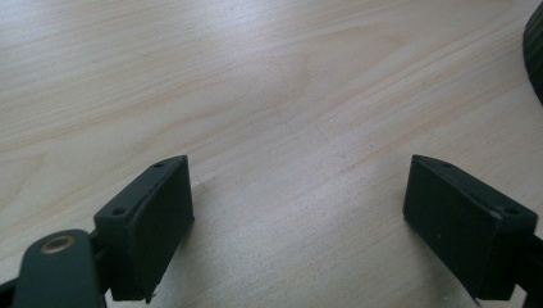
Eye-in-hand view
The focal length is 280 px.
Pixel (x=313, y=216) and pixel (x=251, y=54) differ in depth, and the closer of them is pixel (x=313, y=216).
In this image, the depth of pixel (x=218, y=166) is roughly 11.1 cm.
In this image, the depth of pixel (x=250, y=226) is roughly 10.0 cm.
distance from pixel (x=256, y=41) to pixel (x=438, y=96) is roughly 9.4 cm
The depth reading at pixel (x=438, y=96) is 13.0 cm.
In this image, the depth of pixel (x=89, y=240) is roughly 5.9 cm.
